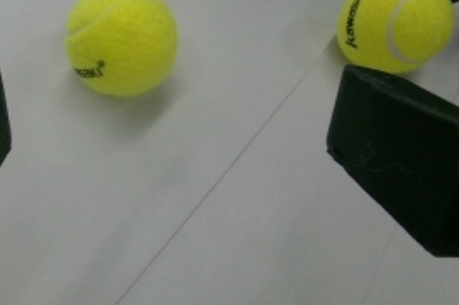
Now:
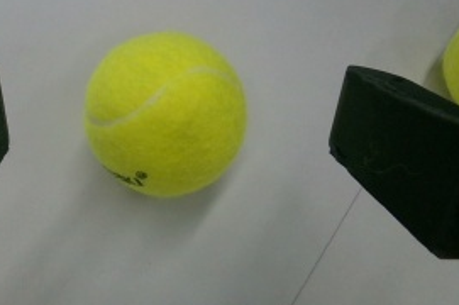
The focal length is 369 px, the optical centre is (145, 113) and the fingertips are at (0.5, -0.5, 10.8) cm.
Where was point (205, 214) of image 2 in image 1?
[154, 122]
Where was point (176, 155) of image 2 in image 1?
[123, 44]
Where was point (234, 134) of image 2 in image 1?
[164, 38]
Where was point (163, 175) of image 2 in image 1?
[115, 61]
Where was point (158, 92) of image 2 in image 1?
[111, 5]
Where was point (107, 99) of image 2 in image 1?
[80, 14]
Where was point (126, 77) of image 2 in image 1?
out of view
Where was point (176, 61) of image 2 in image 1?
out of view
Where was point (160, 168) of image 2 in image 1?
[112, 55]
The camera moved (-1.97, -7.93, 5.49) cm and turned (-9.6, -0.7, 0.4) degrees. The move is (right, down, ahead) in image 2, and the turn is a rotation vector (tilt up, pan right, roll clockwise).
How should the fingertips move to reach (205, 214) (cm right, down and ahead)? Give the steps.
Same point in image 1: (154, 122)
Lens distortion: small
Without the rotation = (154, 122) rotated by (9.6, 0.7, -0.4) degrees = (158, 60)
Disparity in y = 60 - 214 = -154 px
Pixels from centre = 60 - 113 = -53 px
Depth = (focal length · move down - pixels from centre · move ahead) / disparity = (369 · (-7.93) - (-53) · 5.49) / (-154) = (-2926.17 - (-290.97)) / (-154) = -2635.2 / (-154) = 17.1 cm
Right of the camera = (x - centre x) · depth / focal length = (205 - 145) · 17.1 / 369 = 2.8 cm
Down from the camera = (y - centre y) · depth / focal length = (214 - 113) · 17.1 / 369 = 4.7 cm
From the fingertips = (right, down, depth) - fingertips = (2.8, 4.7, 17.1) - (0.5, -0.5, 10.8) = (2.3, 5.2, 6.3) cm
If I closed now, would that point be between the fingertips? no
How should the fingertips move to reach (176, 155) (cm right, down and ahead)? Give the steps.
Same point in image 1: (123, 44)
Lens distortion: small
Without the rotation = (123, 44) rotated by (9.6, 0.7, -0.4) degrees = (126, -22)
Disparity in y = -22 - 155 = -177 px
Pixels from centre = -22 - 113 = -135 px
Depth = (focal length · move down - pixels from centre · move ahead) / disparity = (369 · (-7.93) - (-135) · 5.49) / (-177) = (-2926.17 - (-741.15)) / (-177) = -2185.02 / (-177) = 12.3 cm
Right of the camera = (x - centre x) · depth / focal length = (176 - 145) · 12.3 / 369 = 1.0 cm
Down from the camera = (y - centre y) · depth / focal length = (155 - 113) · 12.3 / 369 = 1.4 cm
From the fingertips = (right, down, depth) - fingertips = (1.0, 1.4, 12.3) - (0.5, -0.5, 10.8) = (0.5, 1.9, 1.5) cm
If I closed now, would that point be between the fingertips? no
